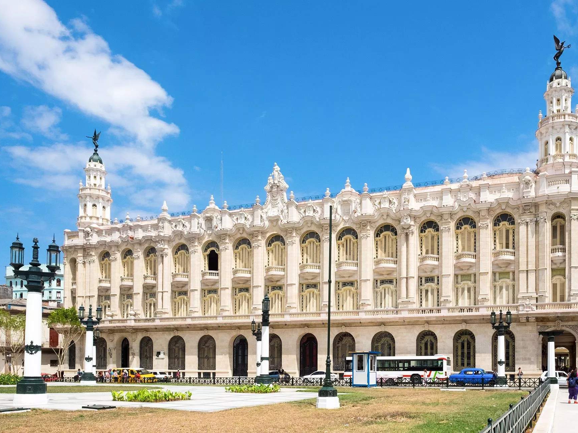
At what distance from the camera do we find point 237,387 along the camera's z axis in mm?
42187

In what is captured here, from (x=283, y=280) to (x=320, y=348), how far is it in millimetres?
8448

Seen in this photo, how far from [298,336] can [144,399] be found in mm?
32998

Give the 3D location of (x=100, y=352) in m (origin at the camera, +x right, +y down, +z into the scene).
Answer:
(-21.81, 15.78, 78.88)

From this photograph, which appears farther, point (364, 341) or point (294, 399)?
point (364, 341)

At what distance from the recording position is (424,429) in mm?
21430

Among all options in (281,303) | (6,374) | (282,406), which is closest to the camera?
(282,406)

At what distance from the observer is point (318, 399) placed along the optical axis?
3032 cm

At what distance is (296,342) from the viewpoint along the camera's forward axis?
65.0 meters

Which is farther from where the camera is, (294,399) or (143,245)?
(143,245)

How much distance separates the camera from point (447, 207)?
6010cm

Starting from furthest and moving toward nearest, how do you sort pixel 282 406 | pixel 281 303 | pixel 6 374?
pixel 281 303 → pixel 6 374 → pixel 282 406

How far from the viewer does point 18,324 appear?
7122 cm

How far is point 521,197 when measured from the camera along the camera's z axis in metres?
57.1

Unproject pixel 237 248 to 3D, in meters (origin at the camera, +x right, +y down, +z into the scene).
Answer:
(-5.44, 3.43, 71.72)

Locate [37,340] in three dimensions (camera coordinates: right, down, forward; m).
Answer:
(-11.80, 5.86, 32.18)

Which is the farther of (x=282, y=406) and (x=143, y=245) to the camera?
(x=143, y=245)

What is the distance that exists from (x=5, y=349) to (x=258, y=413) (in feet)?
199

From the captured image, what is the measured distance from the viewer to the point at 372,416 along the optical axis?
25679mm

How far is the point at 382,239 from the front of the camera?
63.8 metres

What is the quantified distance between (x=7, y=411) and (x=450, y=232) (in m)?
41.6

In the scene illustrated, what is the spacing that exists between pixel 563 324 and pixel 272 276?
2768 cm

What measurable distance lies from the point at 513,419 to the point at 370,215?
47.1 m
